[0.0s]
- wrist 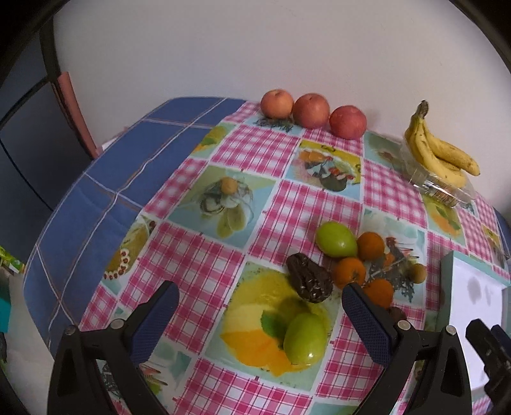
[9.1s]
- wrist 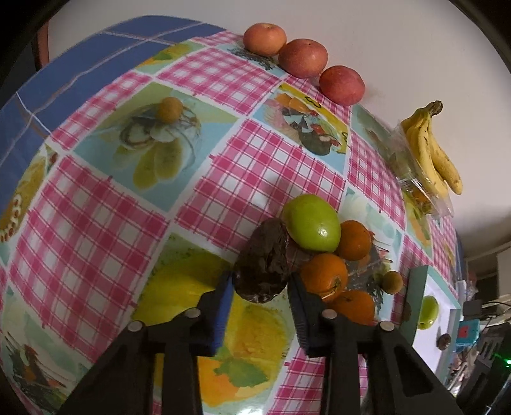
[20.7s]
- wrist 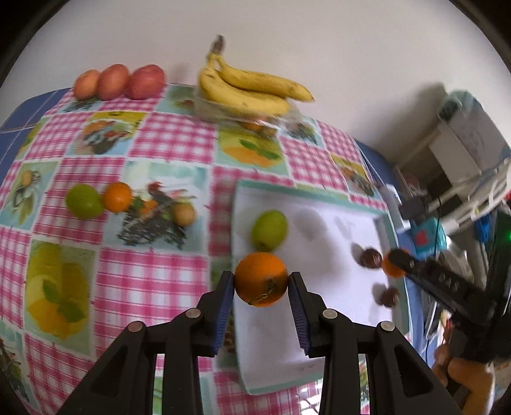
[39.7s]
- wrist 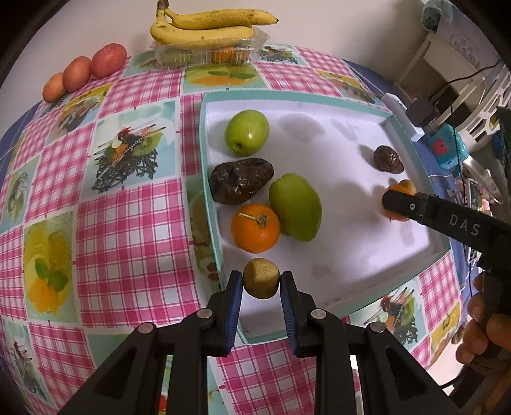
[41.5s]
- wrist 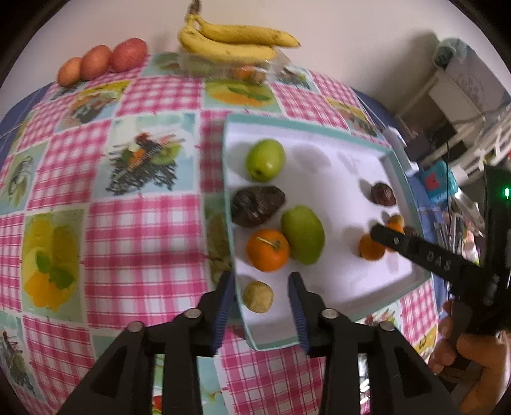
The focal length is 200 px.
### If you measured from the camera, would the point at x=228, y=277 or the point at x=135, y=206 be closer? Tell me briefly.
The point at x=228, y=277, it seems.

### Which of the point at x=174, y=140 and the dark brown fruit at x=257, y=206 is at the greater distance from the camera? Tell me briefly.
The point at x=174, y=140, I'd say.

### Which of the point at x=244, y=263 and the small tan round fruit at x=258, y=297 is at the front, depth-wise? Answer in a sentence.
The small tan round fruit at x=258, y=297 is the nearer one.

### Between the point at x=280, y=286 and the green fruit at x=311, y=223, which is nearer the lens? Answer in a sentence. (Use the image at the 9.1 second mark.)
That's the point at x=280, y=286.

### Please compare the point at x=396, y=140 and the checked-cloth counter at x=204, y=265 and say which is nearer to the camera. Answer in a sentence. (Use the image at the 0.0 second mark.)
Pretty sure it's the checked-cloth counter at x=204, y=265.

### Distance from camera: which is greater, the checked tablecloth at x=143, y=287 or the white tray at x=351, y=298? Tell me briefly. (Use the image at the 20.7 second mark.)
The white tray, by depth.

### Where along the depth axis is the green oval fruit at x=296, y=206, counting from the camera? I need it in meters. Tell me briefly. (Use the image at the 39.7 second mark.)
0.138 metres, roughly.

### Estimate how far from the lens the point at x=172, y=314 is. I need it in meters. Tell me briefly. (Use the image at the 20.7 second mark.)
0.163 metres, roughly.

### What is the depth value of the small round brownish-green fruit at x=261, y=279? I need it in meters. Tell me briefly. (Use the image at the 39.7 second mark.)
Close to 0.107 metres.

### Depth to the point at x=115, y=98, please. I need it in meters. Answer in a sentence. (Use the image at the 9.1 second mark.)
I'd estimate 0.128 metres.

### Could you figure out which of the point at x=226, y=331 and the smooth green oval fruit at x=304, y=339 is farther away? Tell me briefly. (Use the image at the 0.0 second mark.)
The point at x=226, y=331, by depth.

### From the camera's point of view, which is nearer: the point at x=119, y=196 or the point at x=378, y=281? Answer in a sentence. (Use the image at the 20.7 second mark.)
The point at x=119, y=196 is nearer.

